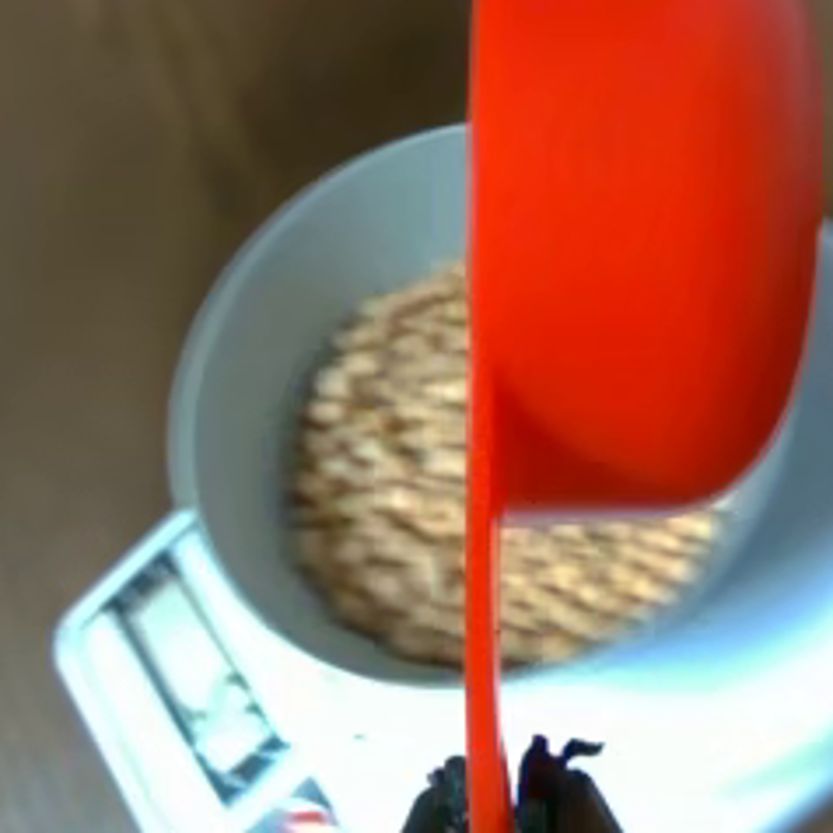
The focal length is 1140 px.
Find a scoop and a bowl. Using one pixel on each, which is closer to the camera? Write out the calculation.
Scoop: pixel (645, 78), depth ≈ 8.8 cm
Bowl: pixel (372, 229), depth ≈ 25.2 cm
Depths: 8.8 < 25.2
Closer to the camera: scoop
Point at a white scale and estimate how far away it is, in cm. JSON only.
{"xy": [271, 754], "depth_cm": 27.4}
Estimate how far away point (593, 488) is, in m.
0.101
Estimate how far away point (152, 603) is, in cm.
29.8
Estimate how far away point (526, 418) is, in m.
0.094
